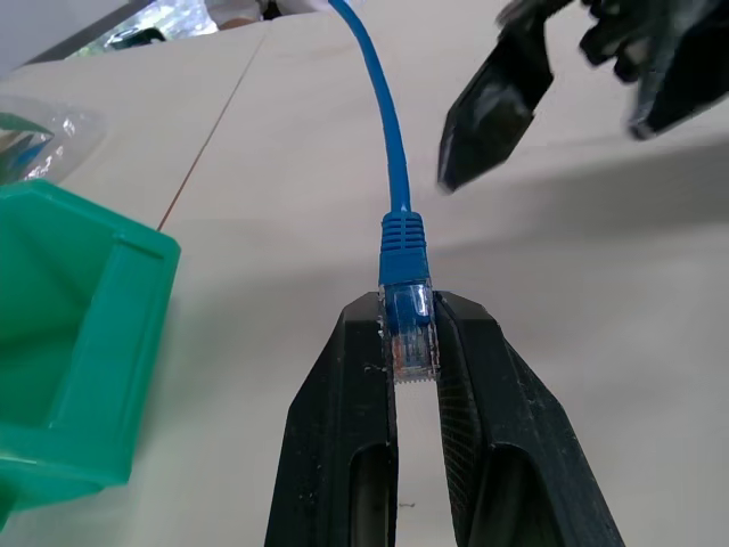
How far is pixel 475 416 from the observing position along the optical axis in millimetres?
63

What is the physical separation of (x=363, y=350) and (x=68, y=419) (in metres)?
0.126

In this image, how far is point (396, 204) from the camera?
0.113 metres

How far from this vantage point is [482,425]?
6.1 cm

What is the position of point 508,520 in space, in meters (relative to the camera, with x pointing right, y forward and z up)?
(0.020, 0.063, -0.035)

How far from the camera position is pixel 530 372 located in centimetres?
6.9

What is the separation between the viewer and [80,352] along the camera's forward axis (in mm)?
162

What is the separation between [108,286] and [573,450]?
0.180 meters

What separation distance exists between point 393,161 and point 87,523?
171 millimetres

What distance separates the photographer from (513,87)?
155 millimetres

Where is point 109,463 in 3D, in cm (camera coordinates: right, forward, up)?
(-8.4, 14.5, -6.2)

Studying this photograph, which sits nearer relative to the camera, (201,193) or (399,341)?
(399,341)

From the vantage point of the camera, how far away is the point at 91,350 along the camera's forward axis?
165mm

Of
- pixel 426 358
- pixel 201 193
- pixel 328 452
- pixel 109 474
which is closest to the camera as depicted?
pixel 328 452

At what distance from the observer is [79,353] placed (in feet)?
0.533

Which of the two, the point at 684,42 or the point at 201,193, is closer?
the point at 684,42

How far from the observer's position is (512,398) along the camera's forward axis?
64 millimetres

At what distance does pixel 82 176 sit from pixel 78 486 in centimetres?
27.8

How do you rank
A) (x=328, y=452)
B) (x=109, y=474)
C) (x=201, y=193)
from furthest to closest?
(x=201, y=193) > (x=109, y=474) > (x=328, y=452)

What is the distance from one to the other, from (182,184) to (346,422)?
12.32 inches

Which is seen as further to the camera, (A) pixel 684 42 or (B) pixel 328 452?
(A) pixel 684 42

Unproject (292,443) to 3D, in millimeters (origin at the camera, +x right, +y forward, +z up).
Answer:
(-10, 62, -23)
